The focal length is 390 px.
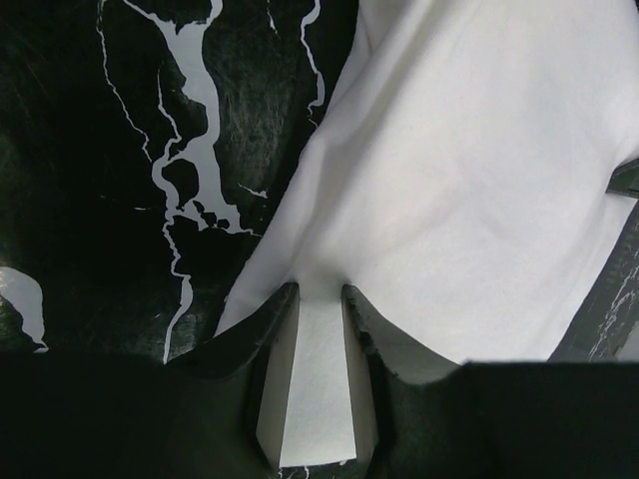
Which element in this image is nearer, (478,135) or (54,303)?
(54,303)

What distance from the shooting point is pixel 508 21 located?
0.14 metres

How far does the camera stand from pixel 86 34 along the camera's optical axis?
0.09 m

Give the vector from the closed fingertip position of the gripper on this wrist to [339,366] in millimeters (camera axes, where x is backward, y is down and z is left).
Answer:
(-15, 33, -10)

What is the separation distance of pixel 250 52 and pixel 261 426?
0.315ft

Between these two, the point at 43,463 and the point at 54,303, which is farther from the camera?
the point at 54,303

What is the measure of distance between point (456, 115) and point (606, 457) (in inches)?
5.29

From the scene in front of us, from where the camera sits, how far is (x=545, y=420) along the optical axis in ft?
0.10

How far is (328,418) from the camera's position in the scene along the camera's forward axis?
0.571ft

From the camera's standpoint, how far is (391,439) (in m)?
0.06

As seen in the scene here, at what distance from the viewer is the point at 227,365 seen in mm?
72

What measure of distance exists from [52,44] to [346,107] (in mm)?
78

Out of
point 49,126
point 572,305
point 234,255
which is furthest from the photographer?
point 572,305

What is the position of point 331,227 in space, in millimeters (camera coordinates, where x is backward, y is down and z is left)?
(-133, -6, -4)

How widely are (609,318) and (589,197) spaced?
0.970ft

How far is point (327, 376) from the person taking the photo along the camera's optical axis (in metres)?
0.16

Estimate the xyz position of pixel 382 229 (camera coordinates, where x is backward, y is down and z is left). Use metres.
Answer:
(-0.147, -0.005, -0.023)

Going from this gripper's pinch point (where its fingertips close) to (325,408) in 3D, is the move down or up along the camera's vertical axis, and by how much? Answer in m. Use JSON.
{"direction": "down", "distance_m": 0.054}

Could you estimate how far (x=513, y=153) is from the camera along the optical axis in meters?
0.17

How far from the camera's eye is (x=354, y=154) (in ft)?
0.42

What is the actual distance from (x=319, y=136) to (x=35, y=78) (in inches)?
2.95

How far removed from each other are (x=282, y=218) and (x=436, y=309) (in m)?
0.10

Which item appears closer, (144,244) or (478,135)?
(144,244)

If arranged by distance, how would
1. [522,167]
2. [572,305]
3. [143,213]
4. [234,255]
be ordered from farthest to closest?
[572,305] > [522,167] > [234,255] > [143,213]

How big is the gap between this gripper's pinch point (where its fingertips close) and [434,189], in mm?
62

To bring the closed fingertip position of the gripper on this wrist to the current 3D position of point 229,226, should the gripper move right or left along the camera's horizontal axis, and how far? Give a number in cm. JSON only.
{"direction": "left", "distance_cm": 2.9}

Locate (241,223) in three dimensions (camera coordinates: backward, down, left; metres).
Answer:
(-0.131, -0.007, 0.027)
